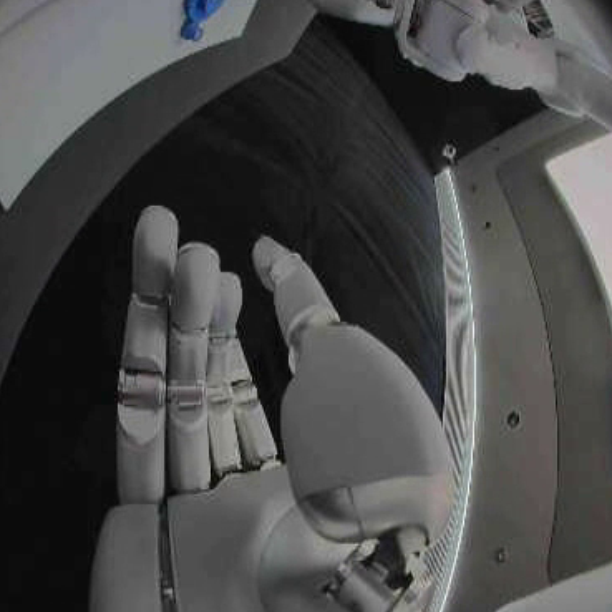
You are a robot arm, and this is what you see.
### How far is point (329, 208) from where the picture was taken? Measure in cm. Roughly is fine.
~89cm.

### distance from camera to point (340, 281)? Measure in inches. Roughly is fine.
~33in.

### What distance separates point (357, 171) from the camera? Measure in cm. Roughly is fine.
~111cm.

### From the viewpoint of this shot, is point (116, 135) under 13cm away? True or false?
False.

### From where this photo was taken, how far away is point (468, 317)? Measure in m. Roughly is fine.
~1.38m.

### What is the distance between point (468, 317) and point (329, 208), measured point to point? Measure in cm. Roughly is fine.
~123cm.

